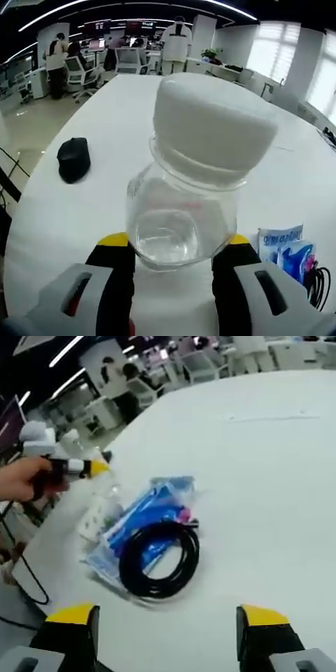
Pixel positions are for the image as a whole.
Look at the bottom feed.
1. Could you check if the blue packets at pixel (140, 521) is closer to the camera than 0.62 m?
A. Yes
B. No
A
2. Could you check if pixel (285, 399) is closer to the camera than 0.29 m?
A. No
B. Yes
A
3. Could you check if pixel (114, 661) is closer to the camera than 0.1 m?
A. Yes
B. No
B
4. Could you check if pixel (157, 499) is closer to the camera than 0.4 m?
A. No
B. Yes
B
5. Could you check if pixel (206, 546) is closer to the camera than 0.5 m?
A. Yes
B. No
A
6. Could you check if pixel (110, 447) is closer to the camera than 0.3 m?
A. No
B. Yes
A
